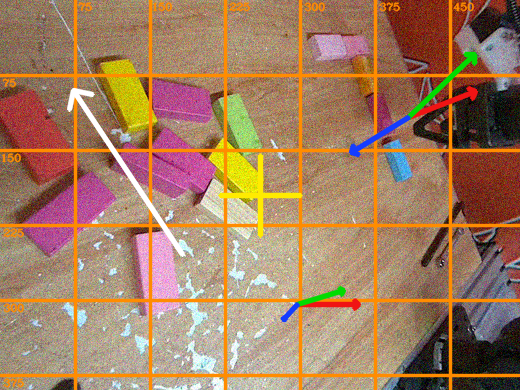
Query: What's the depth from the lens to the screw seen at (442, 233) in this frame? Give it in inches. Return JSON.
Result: {"answer_in": 22.8}
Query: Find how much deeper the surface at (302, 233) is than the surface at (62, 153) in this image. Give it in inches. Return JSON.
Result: {"answer_in": 5.5}
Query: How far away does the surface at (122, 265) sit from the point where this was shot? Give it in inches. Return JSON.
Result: {"answer_in": 11.3}
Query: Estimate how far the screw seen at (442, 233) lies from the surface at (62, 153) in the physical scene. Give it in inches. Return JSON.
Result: {"answer_in": 21.6}
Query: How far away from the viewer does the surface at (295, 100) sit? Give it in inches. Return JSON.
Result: {"answer_in": 17.8}
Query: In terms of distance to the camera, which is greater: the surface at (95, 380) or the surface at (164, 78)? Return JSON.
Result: {"answer": "surface at (164, 78)"}
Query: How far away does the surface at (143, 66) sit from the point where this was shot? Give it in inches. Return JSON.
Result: {"answer_in": 13.3}
